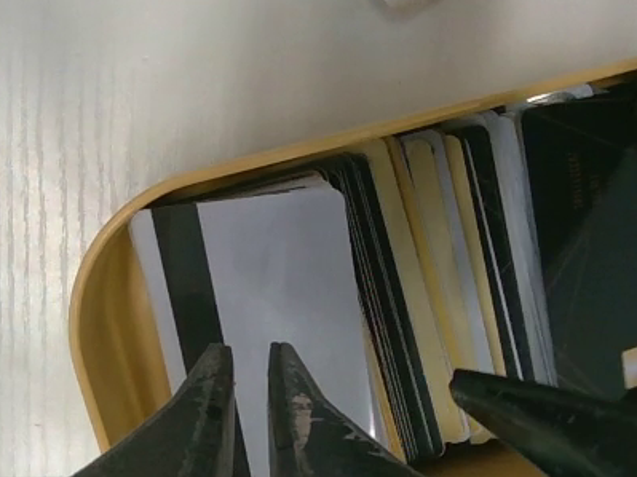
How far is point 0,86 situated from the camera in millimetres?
184

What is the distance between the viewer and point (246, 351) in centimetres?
16.9

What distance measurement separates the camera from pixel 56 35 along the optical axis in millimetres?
186

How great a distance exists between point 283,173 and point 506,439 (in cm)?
8.0

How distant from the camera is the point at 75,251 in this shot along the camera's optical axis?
193 millimetres

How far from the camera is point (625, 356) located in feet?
0.637

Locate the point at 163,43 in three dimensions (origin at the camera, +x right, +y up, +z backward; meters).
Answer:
(-0.043, 0.054, -0.191)

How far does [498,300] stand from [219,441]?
0.111 m

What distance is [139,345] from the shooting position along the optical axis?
6.99 inches

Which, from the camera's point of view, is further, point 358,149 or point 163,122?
point 163,122

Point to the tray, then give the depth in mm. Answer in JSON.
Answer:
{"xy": [106, 305], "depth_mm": 168}

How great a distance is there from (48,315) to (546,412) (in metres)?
0.137

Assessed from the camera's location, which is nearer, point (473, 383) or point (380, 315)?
point (473, 383)

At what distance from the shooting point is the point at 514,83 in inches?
8.32

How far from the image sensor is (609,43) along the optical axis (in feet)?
0.705

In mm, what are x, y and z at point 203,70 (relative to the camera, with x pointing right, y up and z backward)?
(-33, 47, -194)

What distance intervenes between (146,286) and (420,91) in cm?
9.7

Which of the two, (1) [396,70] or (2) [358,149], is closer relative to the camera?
(2) [358,149]
